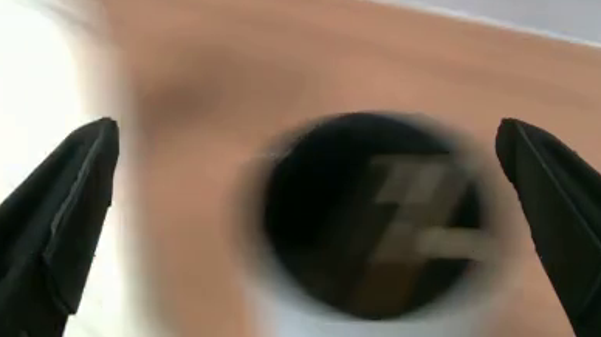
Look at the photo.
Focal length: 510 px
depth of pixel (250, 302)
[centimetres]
~46.7cm
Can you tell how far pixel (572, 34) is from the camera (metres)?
~0.660m
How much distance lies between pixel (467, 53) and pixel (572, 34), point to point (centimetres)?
~12.9cm
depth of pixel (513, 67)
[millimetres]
~666mm
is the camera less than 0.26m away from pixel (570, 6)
no
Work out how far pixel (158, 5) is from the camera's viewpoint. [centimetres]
~90.2cm
